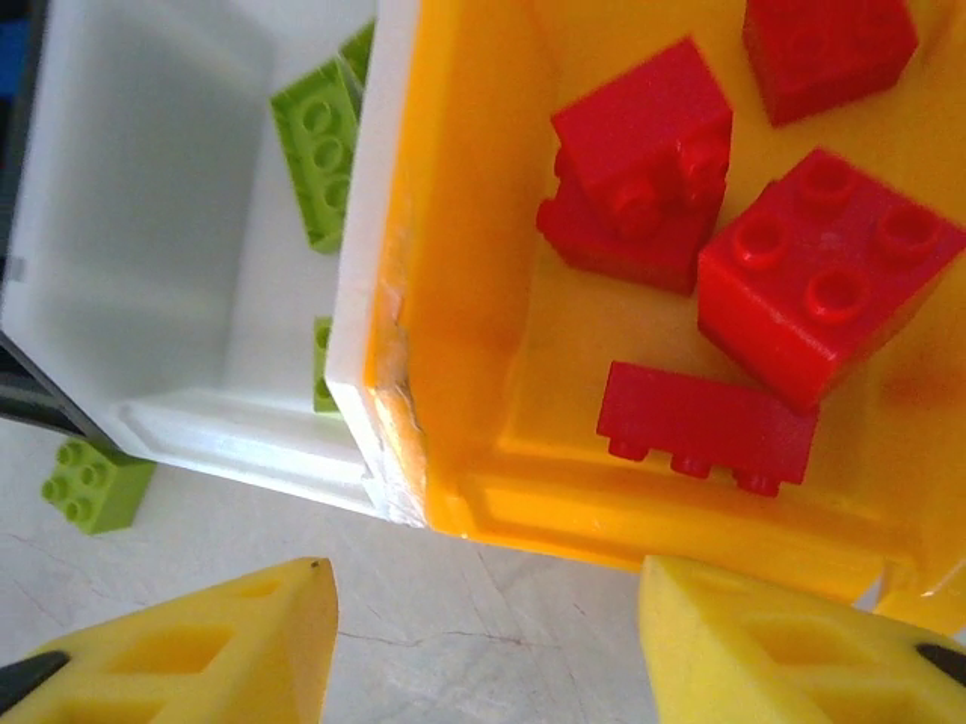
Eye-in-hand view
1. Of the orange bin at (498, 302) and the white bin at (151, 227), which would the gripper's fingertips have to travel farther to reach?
the white bin
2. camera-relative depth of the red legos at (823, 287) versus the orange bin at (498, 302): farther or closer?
closer
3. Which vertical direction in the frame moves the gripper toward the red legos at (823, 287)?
up
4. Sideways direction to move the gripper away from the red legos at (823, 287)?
left
